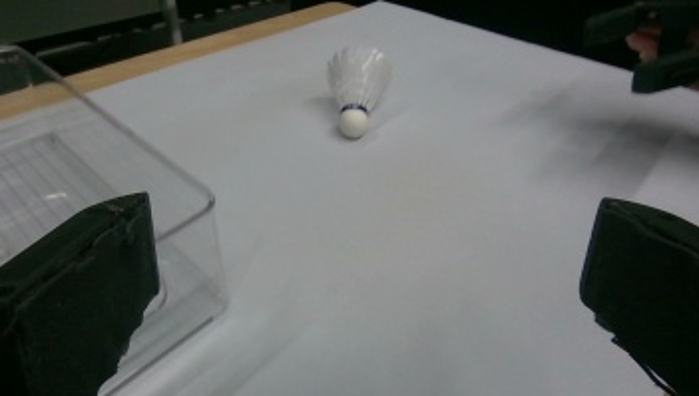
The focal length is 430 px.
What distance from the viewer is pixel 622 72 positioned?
53.9 cm

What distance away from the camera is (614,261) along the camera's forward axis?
8.2cm

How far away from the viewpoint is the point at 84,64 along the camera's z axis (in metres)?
1.906

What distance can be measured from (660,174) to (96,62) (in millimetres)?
2211

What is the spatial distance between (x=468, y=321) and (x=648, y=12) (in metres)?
0.307

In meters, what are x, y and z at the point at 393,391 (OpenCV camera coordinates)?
(0.021, 0.095, 0.213)

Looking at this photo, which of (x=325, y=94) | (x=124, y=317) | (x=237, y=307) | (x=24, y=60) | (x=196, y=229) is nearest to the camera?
(x=124, y=317)

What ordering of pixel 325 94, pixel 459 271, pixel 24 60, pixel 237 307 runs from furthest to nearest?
pixel 325 94 → pixel 24 60 → pixel 459 271 → pixel 237 307

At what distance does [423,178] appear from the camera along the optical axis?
0.345 m

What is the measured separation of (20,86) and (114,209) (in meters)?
0.331

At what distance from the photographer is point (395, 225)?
301 millimetres

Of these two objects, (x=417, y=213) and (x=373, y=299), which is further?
(x=417, y=213)

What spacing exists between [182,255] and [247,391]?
0.244 feet

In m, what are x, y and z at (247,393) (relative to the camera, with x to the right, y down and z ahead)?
(-0.049, 0.093, 0.204)

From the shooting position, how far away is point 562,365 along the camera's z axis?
0.232 metres

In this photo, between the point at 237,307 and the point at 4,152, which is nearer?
the point at 237,307

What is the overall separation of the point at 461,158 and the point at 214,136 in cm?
21.2

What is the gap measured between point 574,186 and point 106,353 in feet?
1.185

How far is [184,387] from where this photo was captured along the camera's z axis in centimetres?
20.3

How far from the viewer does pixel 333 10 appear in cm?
69.7

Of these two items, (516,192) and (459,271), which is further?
(516,192)

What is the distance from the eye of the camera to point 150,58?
1.697 ft

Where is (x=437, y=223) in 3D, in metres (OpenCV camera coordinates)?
(0.061, 0.018, 0.306)
